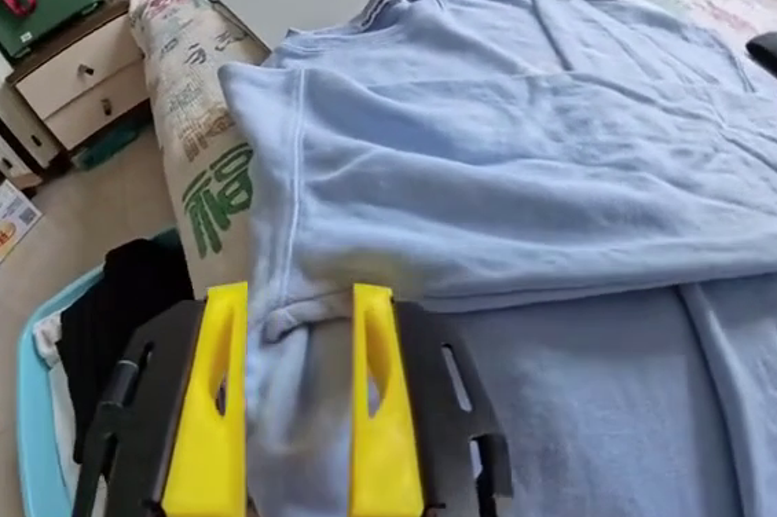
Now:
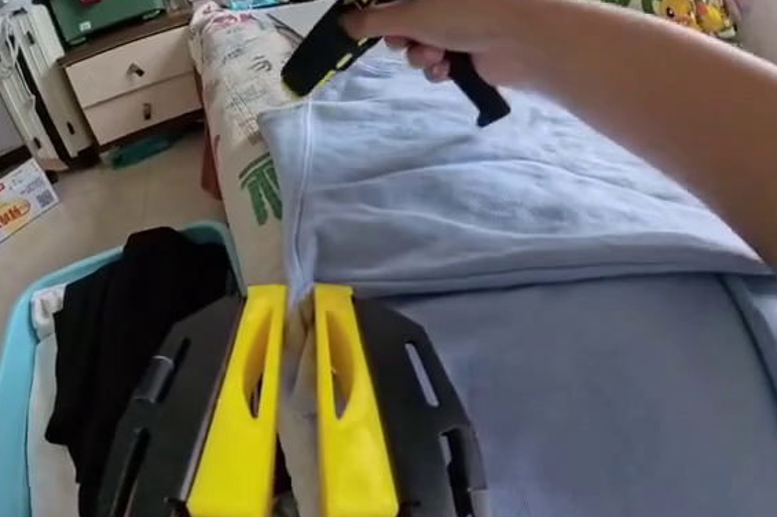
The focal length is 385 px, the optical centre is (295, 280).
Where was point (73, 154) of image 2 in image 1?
[45, 165]
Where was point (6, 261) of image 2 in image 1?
[6, 285]
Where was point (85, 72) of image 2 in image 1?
[37, 83]
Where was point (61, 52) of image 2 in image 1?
[9, 69]
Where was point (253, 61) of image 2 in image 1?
[188, 51]
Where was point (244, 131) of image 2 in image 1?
[182, 143]
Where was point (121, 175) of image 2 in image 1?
[96, 174]
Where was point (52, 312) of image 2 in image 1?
[54, 341]
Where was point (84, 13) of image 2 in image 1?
[22, 24]
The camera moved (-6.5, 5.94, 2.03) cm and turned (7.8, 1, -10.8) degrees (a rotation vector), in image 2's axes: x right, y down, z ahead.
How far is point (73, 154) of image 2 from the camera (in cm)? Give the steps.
Match in image 1: (45, 165)
Lens distortion: too large to triangulate
Depth ≈ 188.5 cm
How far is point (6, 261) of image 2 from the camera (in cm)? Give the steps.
Match in image 1: (6, 285)
Lens distortion: too large to triangulate
Depth ≈ 147.5 cm
